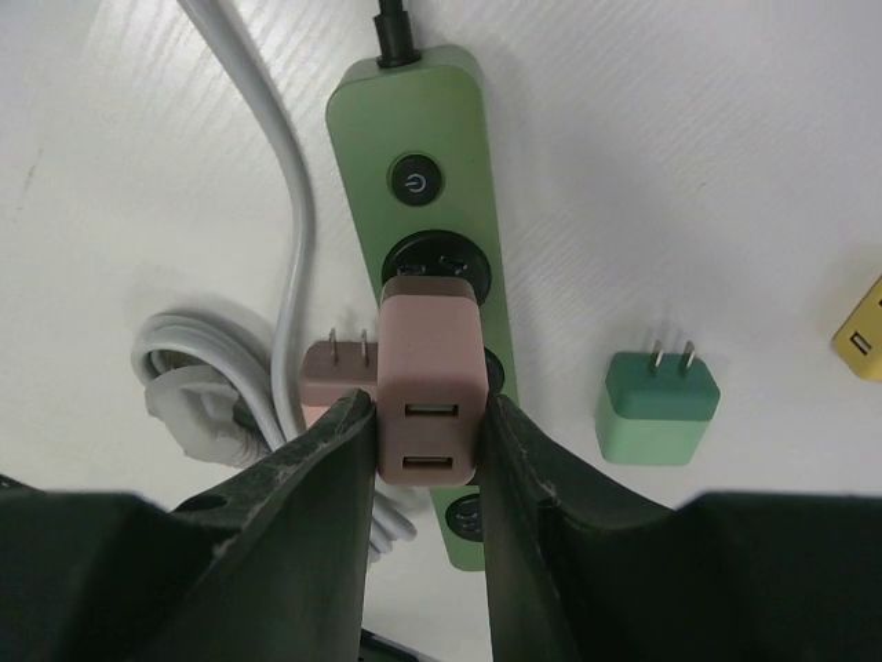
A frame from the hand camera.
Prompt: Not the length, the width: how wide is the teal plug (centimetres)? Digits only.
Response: 4.8

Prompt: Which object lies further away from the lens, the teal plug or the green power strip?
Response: teal plug

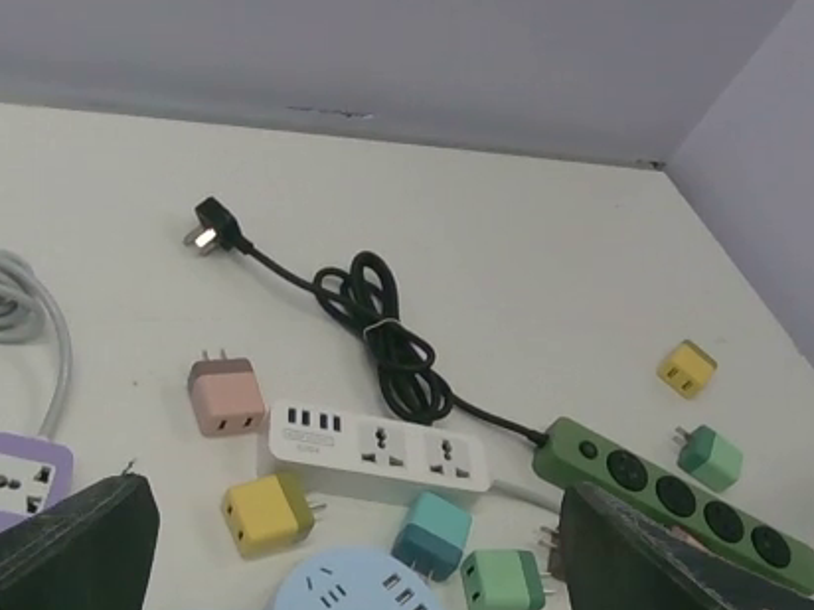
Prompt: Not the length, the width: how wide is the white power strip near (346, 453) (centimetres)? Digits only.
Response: 5.5

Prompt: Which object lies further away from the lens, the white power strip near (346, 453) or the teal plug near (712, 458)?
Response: teal plug

